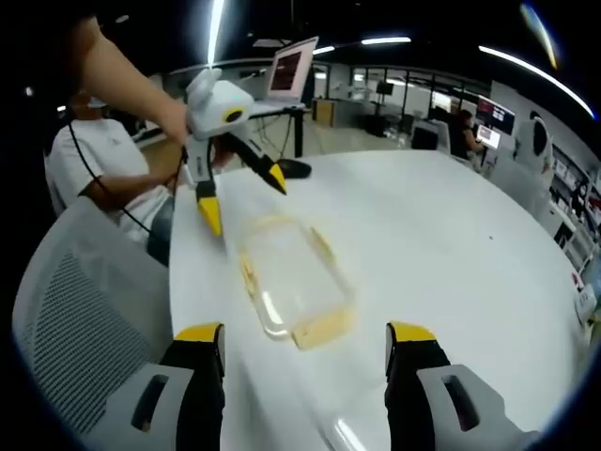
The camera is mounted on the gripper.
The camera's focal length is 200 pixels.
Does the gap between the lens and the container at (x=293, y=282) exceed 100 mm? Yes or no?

Yes.

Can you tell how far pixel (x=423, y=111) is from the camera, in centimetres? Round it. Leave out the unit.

336

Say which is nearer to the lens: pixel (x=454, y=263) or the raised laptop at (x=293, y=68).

pixel (x=454, y=263)

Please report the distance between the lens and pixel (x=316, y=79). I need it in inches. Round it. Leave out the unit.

153

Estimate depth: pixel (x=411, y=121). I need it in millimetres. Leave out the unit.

3656

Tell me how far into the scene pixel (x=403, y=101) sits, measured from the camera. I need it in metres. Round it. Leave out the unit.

3.48

